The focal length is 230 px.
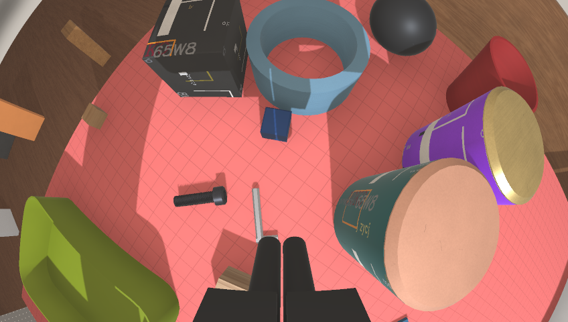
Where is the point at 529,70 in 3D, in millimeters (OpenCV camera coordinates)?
(236, -87, 118)

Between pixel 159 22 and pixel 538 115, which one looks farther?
pixel 538 115

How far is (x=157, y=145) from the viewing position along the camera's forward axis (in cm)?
19.7

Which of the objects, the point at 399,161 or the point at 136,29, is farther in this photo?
the point at 136,29

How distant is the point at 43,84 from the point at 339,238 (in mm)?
2533

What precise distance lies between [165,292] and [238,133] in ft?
0.525

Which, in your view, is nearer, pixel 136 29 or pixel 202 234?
pixel 202 234

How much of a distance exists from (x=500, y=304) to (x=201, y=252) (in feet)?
1.240

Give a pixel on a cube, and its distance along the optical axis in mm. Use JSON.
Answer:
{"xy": [276, 124], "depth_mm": 177}

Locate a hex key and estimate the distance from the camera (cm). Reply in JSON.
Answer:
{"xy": [258, 215], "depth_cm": 18.3}

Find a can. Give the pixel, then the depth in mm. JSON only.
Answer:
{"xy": [422, 230], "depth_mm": 79}

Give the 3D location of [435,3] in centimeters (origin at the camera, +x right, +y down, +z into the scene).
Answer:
(31.6, -32.7, 33.0)

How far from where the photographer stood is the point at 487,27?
10.86 inches

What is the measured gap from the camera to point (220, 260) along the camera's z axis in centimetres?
18.3

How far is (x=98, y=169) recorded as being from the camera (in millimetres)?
194

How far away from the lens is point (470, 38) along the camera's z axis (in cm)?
33.2

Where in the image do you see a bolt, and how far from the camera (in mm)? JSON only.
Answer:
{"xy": [202, 198], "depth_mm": 179}

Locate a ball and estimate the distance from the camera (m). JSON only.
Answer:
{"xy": [403, 25], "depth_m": 0.156}

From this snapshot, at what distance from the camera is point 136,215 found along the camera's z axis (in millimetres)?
188

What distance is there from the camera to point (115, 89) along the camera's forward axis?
207 millimetres

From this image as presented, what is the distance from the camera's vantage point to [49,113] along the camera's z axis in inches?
44.84

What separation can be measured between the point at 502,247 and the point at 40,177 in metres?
2.320

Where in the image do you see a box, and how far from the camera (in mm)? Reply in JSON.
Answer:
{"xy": [199, 47], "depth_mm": 131}
